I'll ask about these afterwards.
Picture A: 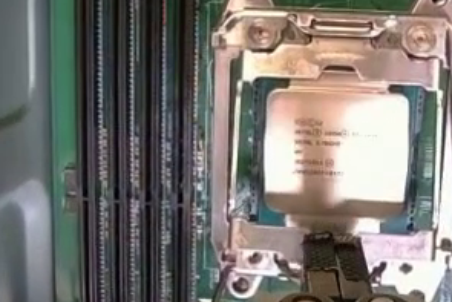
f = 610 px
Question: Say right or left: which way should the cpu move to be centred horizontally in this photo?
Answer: Left.

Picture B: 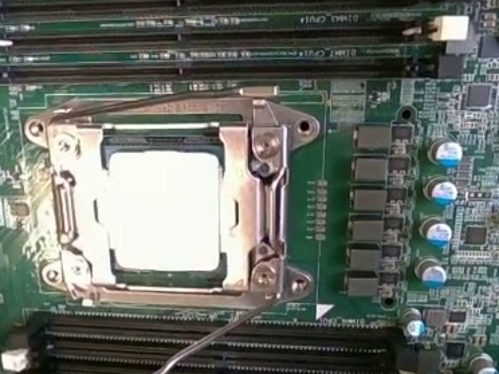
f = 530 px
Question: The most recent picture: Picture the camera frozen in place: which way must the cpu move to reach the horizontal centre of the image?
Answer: Right.

